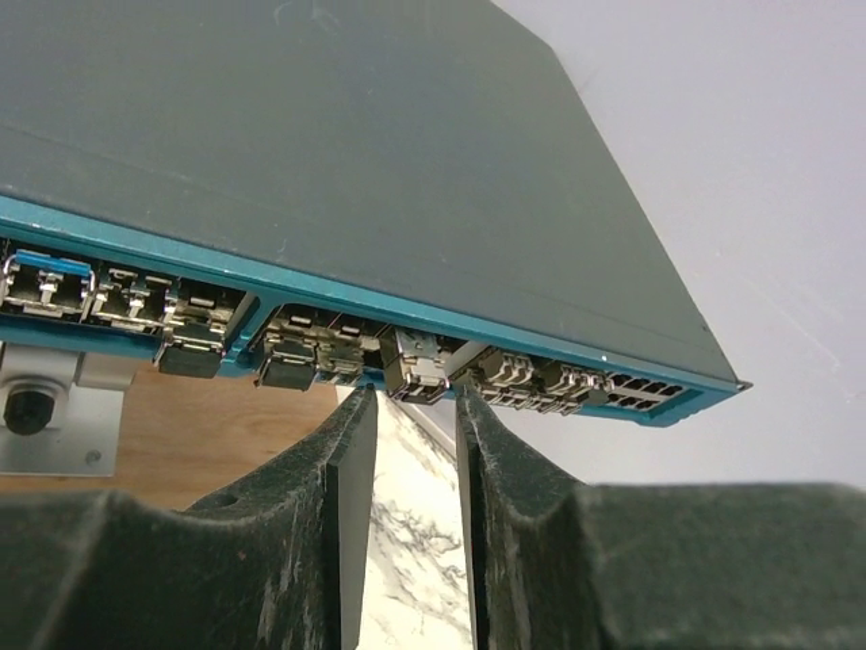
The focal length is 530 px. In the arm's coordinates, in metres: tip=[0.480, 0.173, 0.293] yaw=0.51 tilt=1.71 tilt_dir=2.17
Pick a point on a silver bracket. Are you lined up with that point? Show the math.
Silver bracket: at (85, 386)
Spot straight below the gripper: (416, 398)
Gap right in the picture ≈ -0.106 m
Gap up in the picture ≈ 0.116 m
Picture right, in the arm's axes = (cos(yaw), sin(yaw)) = (cos(0.51), sin(0.51)) = (0.873, 0.488)
Picture up, in the arm's axes = (-sin(yaw), cos(yaw)) = (-0.488, 0.873)
Move = gap right × picture right + gap up × picture up = -0.106 × (0.873, 0.488) + 0.116 × (-0.488, 0.873) = (-0.149, 0.050) m
New position = tip + move = (0.480, 0.173) + (-0.149, 0.050) = (0.331, 0.223) m
Length of the move = √((-0.149)² + 0.050²) = 0.157 m
Lined up (within 0.02 m)? 0.157 ≥ 0.02, so no
